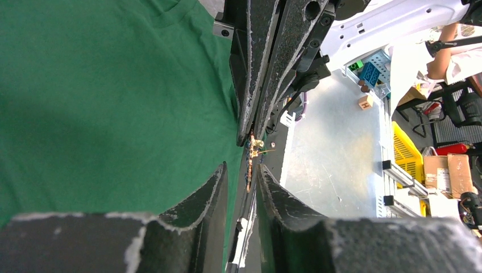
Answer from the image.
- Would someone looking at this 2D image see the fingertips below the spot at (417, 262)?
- no
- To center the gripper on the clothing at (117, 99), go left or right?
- left
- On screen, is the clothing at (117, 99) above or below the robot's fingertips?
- above
